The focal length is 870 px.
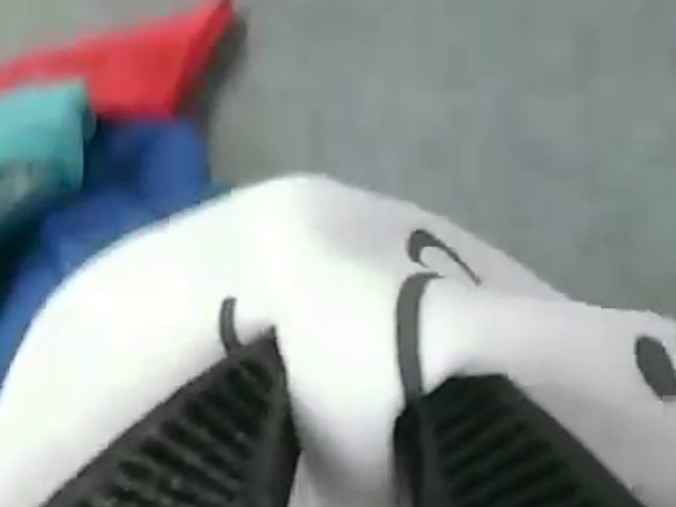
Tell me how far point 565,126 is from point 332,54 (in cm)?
11.6

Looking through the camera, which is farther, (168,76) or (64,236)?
(168,76)

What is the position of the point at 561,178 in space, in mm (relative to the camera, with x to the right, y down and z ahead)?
(95, -32, 366)

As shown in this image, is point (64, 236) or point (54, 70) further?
point (54, 70)

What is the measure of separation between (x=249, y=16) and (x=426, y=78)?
0.097 meters

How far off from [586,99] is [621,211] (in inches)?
2.34

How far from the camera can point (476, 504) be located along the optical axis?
0.310 feet

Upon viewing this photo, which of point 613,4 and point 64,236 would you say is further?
point 613,4

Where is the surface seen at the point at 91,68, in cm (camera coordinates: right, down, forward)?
(-11.2, -8.4, 40.3)

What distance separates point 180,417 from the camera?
105 millimetres

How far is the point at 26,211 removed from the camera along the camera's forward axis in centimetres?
34.4

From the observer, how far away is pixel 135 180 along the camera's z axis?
1.236 ft

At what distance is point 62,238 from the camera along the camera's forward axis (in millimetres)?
343

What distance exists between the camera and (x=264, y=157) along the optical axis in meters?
0.389

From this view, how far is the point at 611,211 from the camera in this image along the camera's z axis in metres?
0.355

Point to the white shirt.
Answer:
(436, 338)

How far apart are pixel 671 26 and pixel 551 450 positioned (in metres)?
0.352

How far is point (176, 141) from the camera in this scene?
383 mm
